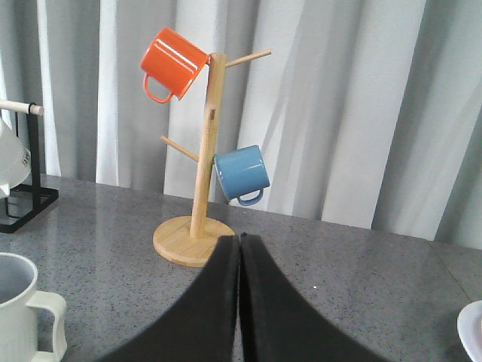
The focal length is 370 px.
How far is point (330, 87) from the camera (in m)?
0.649
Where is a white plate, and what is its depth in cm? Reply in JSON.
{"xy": [469, 320], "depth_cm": 45.0}
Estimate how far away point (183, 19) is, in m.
0.618
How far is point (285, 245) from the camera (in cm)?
61.5
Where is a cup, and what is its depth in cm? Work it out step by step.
Location: (239, 167)
Endpoints: (220, 183), (266, 171)
Size in the image = sqrt((266 - 220)^2 + (183 - 171)^2) = 48 px
Physical size: about 6.8 cm
Depth = focal length * physical size / size in the image = 370 * 6.8 / 48 = 52.4 cm
